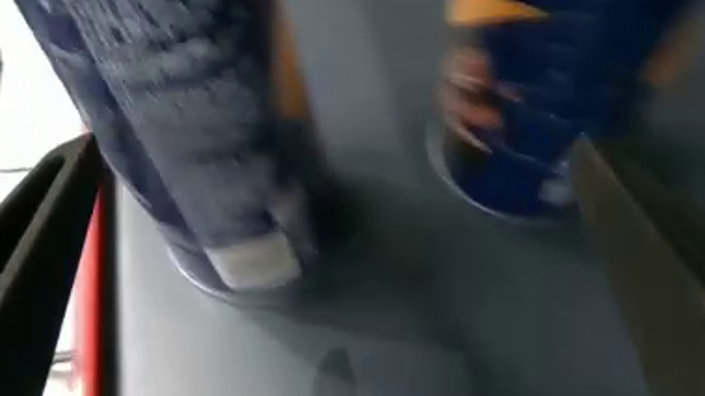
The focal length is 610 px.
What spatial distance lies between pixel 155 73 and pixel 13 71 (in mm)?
440

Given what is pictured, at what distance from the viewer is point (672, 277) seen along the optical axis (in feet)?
0.312

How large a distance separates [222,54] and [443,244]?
0.339 ft

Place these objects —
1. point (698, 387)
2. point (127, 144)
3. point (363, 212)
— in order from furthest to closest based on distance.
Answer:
point (363, 212)
point (127, 144)
point (698, 387)

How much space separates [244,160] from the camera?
166mm

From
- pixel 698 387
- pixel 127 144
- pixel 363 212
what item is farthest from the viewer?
pixel 363 212

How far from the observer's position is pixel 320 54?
25.0 cm

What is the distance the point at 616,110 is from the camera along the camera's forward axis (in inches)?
6.93

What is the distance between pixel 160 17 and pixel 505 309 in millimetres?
134

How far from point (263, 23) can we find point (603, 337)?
0.442ft

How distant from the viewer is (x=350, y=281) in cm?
20.1

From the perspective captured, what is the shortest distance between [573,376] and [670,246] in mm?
102

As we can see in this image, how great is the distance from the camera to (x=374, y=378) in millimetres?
186

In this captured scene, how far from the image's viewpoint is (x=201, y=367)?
0.619 feet

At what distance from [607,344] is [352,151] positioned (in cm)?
10.2

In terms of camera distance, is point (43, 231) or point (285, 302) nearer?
point (43, 231)

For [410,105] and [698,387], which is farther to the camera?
[410,105]

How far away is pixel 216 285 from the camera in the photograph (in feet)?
0.663

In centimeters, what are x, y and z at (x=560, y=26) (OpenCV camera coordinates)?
(5.0, -4.2, 15.3)

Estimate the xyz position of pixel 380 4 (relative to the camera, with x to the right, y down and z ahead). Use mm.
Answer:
(11, -83, 262)

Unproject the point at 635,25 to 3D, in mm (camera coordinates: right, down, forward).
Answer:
(65, -41, 149)

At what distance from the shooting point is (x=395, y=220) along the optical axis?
21.2 cm
